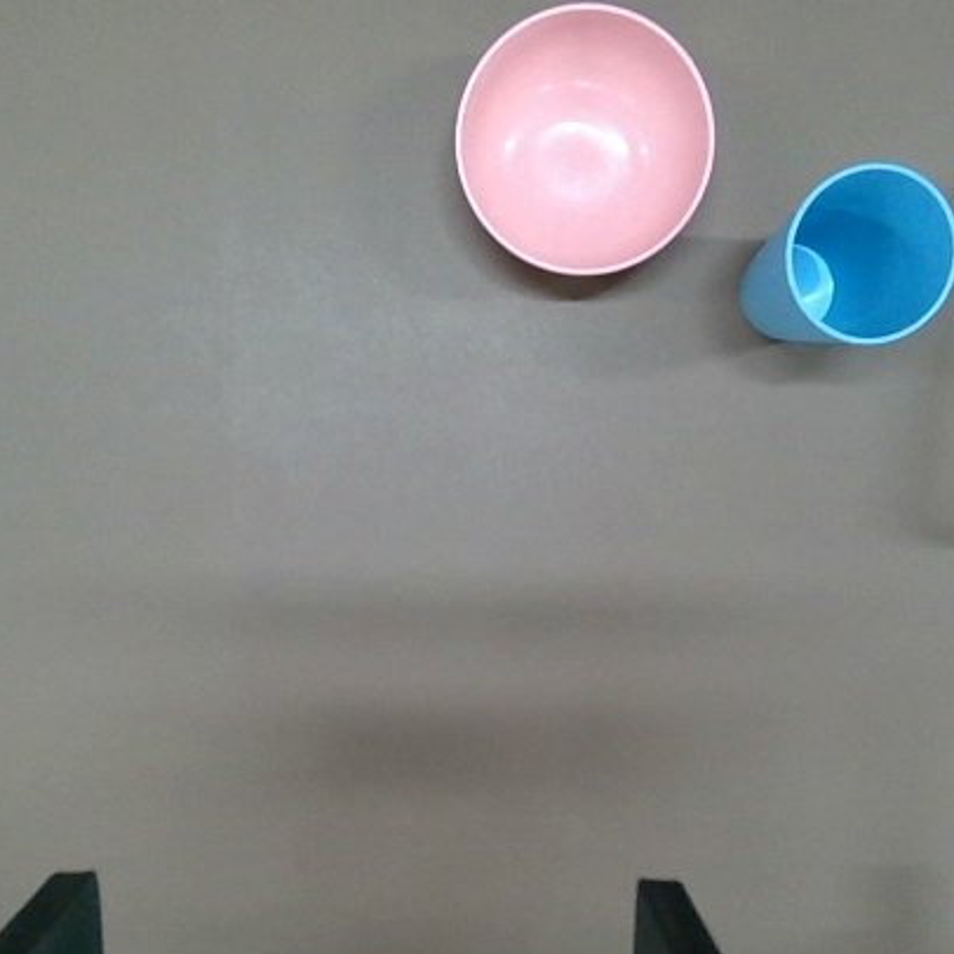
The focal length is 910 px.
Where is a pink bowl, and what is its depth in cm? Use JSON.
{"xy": [583, 123], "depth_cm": 50.2}
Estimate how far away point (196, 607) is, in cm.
55.2
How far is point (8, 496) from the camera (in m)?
0.543
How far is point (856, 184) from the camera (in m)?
0.435
